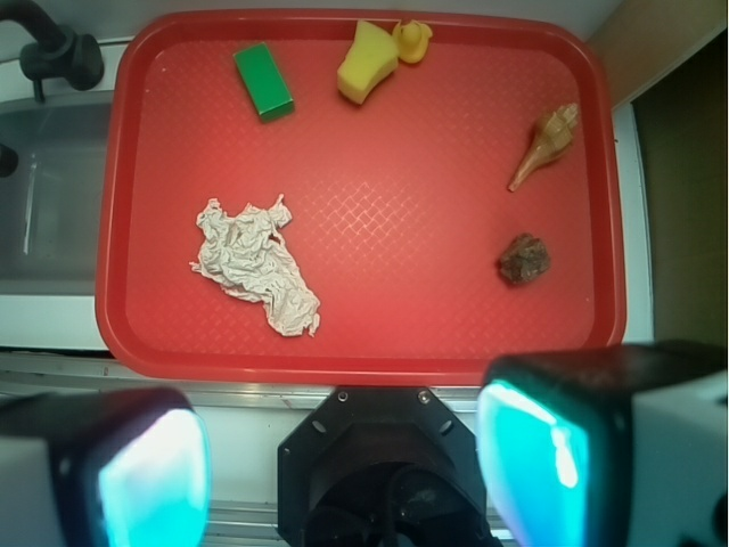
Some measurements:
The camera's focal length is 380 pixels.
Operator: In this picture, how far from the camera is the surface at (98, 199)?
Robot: 29.8 cm
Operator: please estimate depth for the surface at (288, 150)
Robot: 30.1 cm
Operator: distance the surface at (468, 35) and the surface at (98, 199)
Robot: 33.7 cm
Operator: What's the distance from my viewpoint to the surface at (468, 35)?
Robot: 30.5 cm
